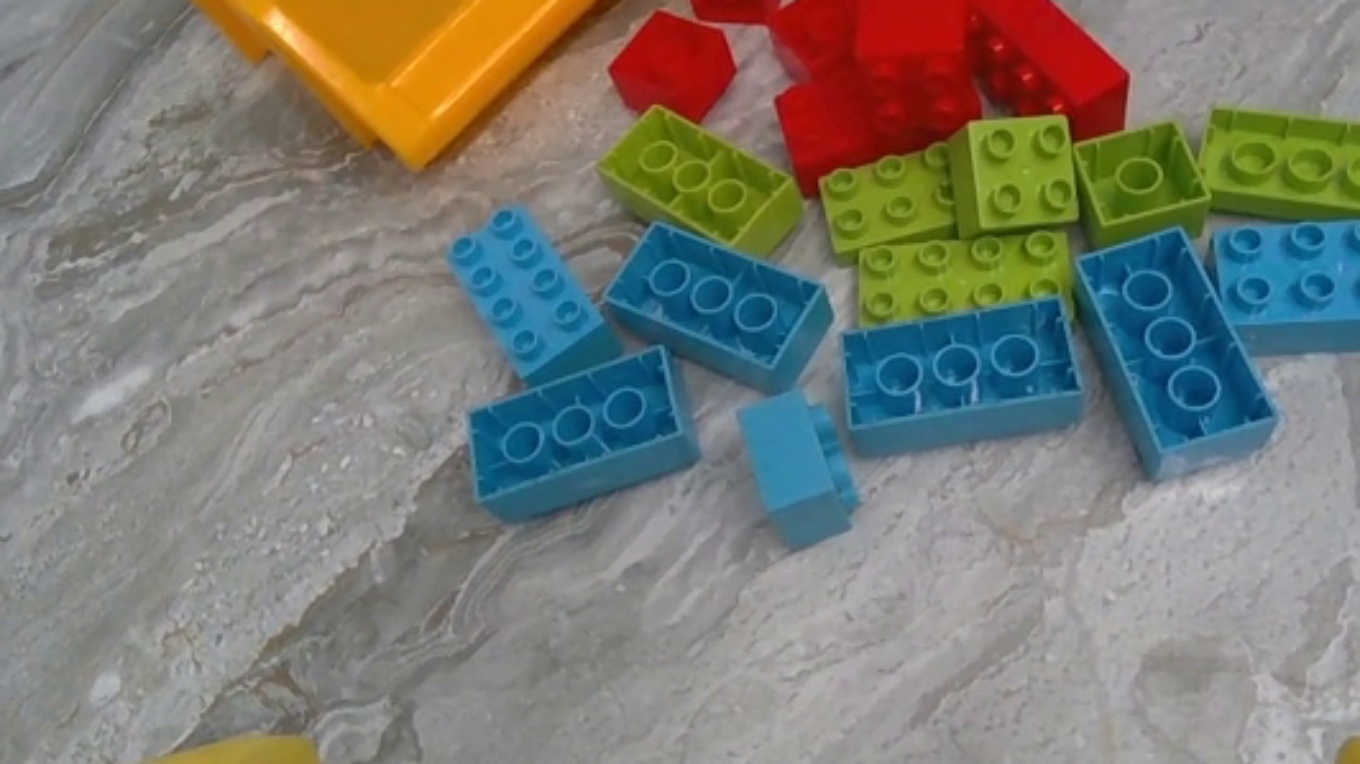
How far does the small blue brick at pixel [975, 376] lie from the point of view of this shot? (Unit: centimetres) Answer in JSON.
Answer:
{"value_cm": 27.4}
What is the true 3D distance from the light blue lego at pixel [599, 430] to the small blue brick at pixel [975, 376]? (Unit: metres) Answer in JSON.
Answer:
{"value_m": 0.110}
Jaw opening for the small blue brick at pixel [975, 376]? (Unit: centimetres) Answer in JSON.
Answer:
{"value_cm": 3.6}
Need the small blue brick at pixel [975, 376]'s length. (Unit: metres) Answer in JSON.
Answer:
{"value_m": 0.064}
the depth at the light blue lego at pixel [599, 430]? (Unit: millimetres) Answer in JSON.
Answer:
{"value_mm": 296}
